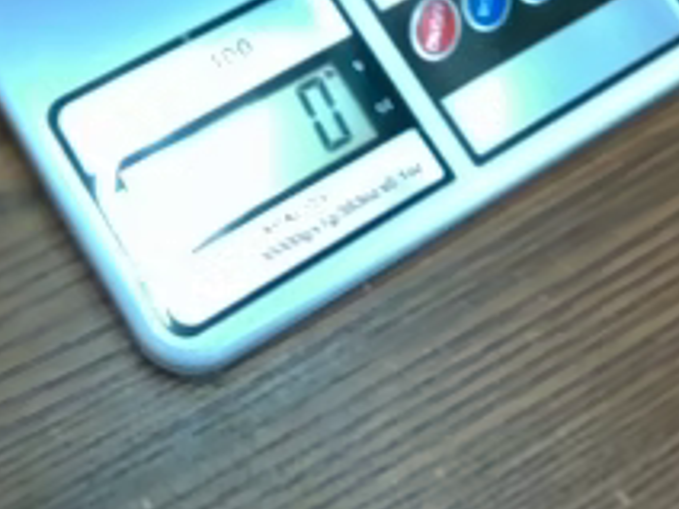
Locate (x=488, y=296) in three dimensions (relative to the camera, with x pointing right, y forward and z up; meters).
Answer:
(0.033, 0.232, -0.009)

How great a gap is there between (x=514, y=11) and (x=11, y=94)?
112 millimetres

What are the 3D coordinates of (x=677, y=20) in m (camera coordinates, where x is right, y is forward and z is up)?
(0.078, 0.242, 0.055)

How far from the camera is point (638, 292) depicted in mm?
237

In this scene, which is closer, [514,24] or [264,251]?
[264,251]

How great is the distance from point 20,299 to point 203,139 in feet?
0.17

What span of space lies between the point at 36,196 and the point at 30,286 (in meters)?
0.02

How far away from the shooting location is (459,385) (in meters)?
0.23

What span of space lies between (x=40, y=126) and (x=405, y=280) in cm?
8.4

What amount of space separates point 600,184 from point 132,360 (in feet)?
0.37

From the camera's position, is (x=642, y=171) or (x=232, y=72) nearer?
(x=232, y=72)

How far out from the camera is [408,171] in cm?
22.1

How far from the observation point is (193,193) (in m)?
0.21

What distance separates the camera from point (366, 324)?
0.743ft

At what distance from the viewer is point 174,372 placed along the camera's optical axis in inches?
8.57

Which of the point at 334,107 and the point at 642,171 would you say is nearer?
the point at 334,107

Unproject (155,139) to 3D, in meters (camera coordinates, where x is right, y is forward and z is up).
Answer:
(-0.038, 0.212, 0.024)

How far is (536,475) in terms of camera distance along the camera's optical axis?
8.71 inches

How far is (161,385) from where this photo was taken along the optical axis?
0.710 ft

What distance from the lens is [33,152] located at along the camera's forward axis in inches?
8.14

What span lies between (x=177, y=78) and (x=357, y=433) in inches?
3.26
